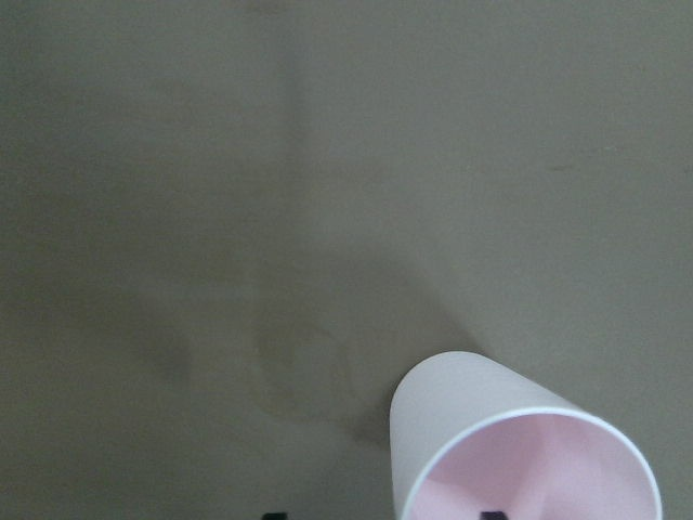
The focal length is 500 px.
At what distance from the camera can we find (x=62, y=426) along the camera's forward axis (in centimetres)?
21.4

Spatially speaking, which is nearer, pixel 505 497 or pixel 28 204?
pixel 28 204

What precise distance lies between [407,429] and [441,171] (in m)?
0.10

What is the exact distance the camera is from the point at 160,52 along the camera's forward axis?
7.76 inches

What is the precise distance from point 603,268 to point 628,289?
1.6 centimetres

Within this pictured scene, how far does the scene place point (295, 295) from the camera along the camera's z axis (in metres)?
0.21

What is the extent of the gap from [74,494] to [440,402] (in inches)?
6.53

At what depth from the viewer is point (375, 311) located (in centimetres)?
21.7

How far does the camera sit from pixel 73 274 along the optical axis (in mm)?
206

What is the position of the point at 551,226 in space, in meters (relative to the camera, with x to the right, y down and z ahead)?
(0.088, -0.016, 0.217)

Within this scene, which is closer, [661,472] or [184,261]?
[184,261]

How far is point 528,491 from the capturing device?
216 mm

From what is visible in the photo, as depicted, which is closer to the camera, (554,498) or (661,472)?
(554,498)

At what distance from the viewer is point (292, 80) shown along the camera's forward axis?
0.20 meters

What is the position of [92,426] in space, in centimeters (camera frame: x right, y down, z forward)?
(-10.9, 7.0, 21.5)

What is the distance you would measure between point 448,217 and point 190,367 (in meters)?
0.13

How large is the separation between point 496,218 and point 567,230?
0.106ft

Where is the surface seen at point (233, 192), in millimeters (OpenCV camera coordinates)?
(-46, -29, 206)

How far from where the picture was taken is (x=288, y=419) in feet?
0.72

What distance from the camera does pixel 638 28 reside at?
208 mm

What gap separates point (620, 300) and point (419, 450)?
0.410 ft
